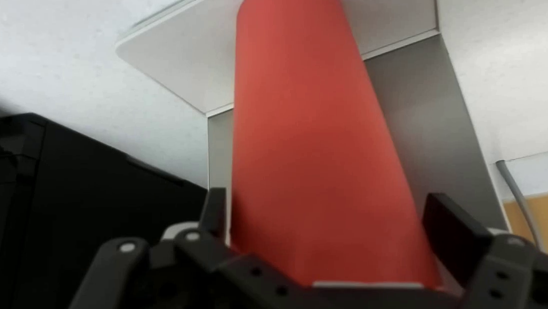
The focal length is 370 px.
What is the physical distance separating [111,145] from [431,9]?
312 millimetres

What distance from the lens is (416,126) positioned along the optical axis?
8.65 inches

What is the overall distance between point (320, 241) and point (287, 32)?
0.10m

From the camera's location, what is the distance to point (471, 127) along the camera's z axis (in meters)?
0.21

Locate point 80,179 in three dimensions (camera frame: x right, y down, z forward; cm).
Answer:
(-18.0, 2.3, 33.2)

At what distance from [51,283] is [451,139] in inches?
12.02

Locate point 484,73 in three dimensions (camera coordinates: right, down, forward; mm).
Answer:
(176, -68, 317)

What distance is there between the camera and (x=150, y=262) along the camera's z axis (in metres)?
0.11

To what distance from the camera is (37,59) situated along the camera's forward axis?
250 mm

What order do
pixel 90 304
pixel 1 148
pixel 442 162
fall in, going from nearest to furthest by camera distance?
pixel 90 304 → pixel 442 162 → pixel 1 148

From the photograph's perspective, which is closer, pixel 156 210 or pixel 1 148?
pixel 1 148

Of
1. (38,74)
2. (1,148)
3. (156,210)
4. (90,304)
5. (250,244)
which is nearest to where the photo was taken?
(90,304)

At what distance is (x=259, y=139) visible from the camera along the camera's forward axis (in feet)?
0.48

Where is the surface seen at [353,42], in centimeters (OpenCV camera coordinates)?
(3.8, -5.4, 18.2)

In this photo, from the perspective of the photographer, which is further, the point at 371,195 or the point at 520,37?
the point at 520,37

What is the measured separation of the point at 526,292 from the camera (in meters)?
0.09

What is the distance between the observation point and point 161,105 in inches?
12.41

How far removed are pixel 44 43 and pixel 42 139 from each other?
106 millimetres

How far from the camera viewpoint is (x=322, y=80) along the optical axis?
0.15 metres

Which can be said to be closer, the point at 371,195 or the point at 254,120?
the point at 371,195

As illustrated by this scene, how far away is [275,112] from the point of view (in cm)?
14.9

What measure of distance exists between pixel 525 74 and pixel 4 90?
428 mm

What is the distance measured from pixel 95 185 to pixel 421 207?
291mm
